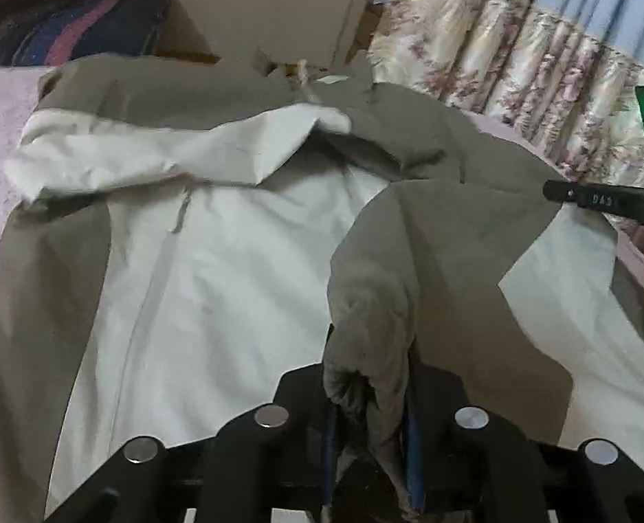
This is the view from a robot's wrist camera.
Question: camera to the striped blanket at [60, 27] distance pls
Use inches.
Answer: about 43.8 in

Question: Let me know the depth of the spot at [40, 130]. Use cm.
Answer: about 29.0 cm

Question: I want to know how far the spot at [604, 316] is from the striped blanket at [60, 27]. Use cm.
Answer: about 166.5 cm

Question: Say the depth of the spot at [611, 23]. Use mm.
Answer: about 604 mm

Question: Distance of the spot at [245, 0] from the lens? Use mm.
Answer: about 2247 mm

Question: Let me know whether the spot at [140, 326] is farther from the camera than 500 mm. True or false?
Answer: false

